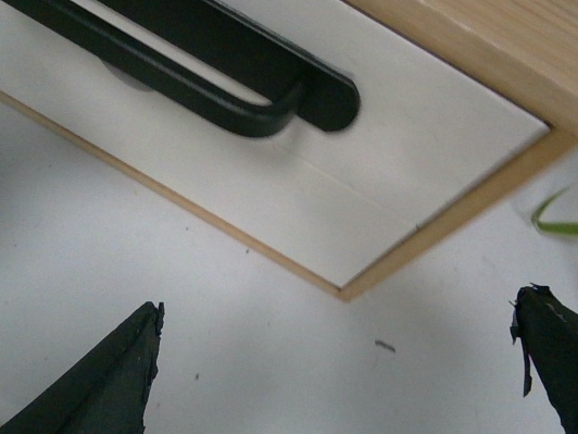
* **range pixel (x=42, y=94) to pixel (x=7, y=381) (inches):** 7
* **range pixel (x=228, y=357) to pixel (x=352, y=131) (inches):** 7
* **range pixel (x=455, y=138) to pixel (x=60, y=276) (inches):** 9
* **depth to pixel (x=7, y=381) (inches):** 9
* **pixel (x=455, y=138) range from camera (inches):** 6
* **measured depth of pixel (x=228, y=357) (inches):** 11
